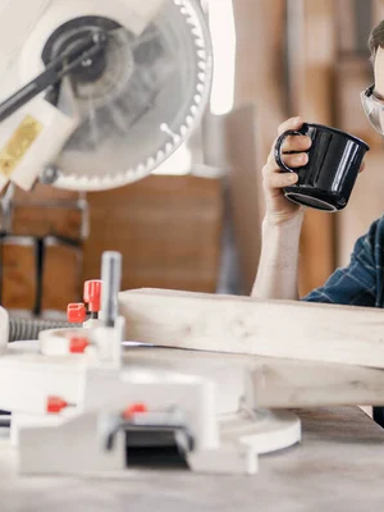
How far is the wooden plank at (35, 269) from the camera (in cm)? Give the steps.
Endpoints: (38, 238), (33, 314)
Real span ≈ 33.3 cm
Span in pixels = √((38 - 33)² + (314 - 238)²) = 76 px
Focal length ≈ 820 px
Distance = focal length · real span / span in pixels = 820 · 33.3 / 76 = 359.3 cm
